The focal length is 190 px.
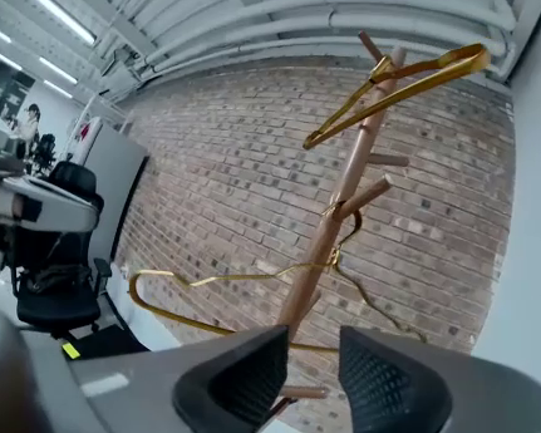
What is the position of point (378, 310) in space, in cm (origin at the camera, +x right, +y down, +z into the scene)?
(41.0, 36.9, 60.3)

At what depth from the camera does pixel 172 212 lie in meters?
1.314

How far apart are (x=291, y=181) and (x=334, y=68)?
0.842 meters

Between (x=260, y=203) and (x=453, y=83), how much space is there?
4.288ft

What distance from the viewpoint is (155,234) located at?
1366mm

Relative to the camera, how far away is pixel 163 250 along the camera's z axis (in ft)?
4.180

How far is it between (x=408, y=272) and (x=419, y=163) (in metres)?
0.486

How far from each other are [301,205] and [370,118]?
0.624 m

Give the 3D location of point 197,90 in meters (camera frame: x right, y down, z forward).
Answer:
(-0.734, -1.195, 1.680)

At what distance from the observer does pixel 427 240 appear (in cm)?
57.9

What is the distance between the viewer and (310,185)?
878 millimetres

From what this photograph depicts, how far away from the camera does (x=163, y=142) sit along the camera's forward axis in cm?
166.3

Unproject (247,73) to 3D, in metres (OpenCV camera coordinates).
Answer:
(-0.227, -1.159, 1.397)

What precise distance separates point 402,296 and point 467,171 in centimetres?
63.5

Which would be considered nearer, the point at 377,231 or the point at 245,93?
the point at 377,231

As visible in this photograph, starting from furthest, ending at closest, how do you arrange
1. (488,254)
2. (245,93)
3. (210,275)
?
(245,93) > (210,275) > (488,254)

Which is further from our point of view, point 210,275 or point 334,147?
point 210,275

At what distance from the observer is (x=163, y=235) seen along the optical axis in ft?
4.292

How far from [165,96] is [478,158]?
2948 millimetres

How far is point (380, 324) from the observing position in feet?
1.911

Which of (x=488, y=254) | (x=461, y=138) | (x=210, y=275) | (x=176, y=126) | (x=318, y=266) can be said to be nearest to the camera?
(x=318, y=266)

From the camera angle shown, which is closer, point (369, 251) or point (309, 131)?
point (369, 251)

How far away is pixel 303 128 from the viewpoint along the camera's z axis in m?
0.987
